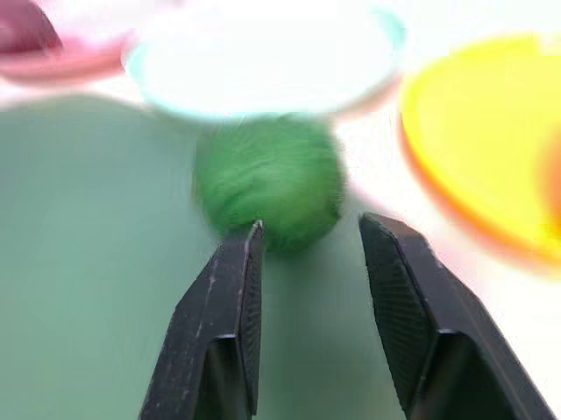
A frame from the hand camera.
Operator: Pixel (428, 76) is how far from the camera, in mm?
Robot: 217 mm
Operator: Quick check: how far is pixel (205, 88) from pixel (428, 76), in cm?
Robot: 15.1 cm
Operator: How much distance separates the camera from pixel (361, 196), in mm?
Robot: 166 mm
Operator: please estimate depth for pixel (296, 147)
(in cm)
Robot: 11.4 cm
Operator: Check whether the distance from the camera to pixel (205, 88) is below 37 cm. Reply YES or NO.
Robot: YES
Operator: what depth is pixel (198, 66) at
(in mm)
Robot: 273 mm
